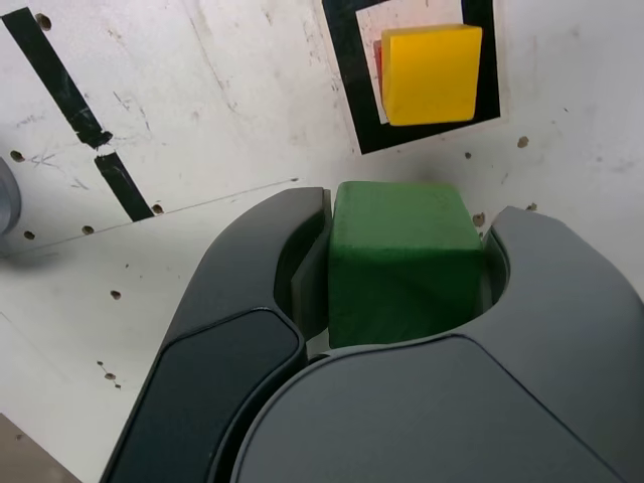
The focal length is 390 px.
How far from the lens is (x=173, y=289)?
35.5 cm

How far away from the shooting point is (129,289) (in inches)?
14.00

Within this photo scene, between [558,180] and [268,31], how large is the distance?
0.23 m

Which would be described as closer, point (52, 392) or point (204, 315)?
point (204, 315)

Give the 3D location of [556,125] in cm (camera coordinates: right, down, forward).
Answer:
(16.2, -8.0, 26.5)

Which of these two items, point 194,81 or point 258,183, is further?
point 258,183

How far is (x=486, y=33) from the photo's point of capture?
0.781 ft

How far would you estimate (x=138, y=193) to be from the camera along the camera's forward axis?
11.96 inches

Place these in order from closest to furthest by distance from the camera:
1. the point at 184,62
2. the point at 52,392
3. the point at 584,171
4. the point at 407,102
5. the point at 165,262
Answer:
the point at 407,102 < the point at 184,62 < the point at 584,171 < the point at 165,262 < the point at 52,392

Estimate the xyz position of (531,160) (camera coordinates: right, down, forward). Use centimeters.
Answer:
(15.2, -5.8, 27.9)

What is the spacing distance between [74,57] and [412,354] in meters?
0.29

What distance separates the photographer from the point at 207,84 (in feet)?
0.85

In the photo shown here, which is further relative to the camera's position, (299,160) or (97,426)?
(97,426)

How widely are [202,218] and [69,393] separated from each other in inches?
11.62

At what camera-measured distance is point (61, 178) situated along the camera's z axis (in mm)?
298

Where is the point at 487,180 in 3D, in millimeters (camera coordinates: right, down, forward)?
(124, -45, 288)

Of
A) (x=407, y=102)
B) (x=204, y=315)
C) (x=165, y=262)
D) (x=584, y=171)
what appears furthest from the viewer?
(x=165, y=262)

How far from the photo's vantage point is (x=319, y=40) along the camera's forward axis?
24.4cm

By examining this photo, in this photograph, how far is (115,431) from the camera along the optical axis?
18.78 inches

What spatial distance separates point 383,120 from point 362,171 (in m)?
0.04

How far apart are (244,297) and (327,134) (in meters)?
0.21

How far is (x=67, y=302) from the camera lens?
36.5 cm
